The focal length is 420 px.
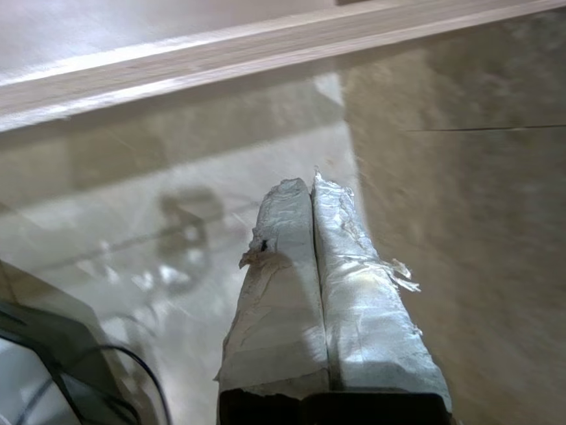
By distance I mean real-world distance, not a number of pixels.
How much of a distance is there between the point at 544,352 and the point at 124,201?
581 mm

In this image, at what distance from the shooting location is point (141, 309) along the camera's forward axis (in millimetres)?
643

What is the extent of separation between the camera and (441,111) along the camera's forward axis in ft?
1.632

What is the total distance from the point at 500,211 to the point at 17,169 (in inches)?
24.62

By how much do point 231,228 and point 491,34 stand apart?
1.461 ft

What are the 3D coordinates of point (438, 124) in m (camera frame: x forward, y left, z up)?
(0.513, -0.190, 0.107)

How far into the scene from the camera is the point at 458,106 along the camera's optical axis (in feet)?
1.541

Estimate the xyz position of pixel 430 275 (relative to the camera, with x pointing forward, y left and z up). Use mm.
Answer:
(642, -227, -97)

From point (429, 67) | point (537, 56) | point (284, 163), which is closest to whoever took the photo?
point (537, 56)

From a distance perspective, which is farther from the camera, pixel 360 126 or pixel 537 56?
pixel 360 126

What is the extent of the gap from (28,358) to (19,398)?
4.1cm

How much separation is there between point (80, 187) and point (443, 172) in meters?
0.505

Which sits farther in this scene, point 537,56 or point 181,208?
point 181,208

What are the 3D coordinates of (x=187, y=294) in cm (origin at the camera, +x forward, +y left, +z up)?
(66.4, 15.7, -13.2)

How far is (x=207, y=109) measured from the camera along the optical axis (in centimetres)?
63.9

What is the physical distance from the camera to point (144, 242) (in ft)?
2.084

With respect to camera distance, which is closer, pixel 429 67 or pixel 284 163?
pixel 429 67

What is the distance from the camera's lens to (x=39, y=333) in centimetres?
43.9

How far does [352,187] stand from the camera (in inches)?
29.40

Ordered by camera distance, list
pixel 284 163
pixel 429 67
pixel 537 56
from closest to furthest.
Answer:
1. pixel 537 56
2. pixel 429 67
3. pixel 284 163

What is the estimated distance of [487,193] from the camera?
1.543 feet

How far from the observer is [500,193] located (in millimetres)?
452

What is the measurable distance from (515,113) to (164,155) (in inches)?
18.25
